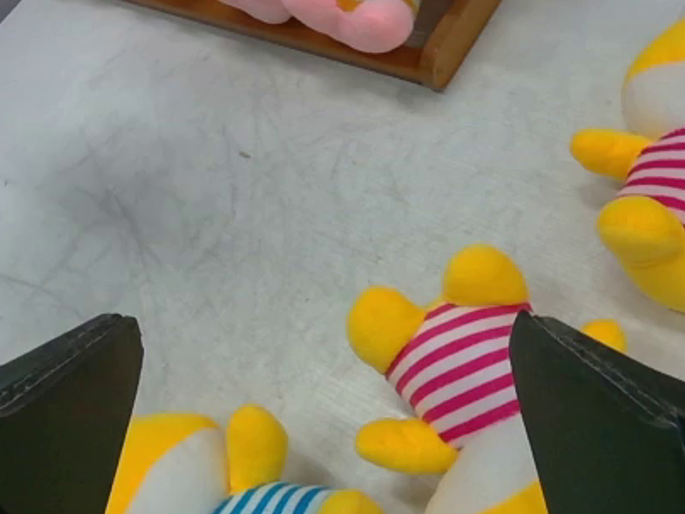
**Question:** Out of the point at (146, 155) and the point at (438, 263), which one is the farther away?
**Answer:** The point at (146, 155)

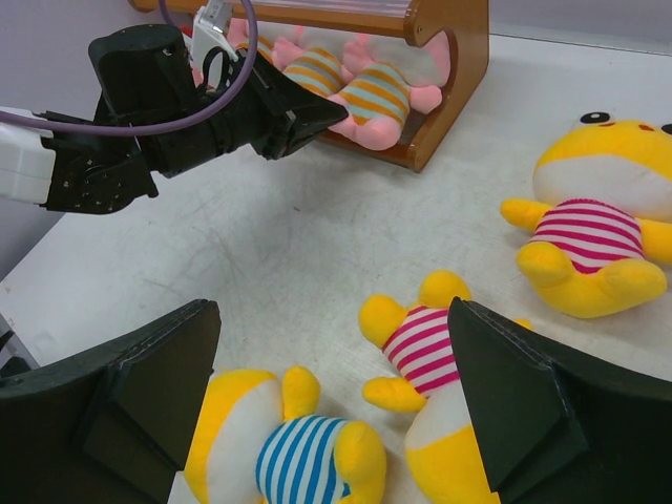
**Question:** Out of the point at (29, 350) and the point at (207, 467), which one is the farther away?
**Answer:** The point at (29, 350)

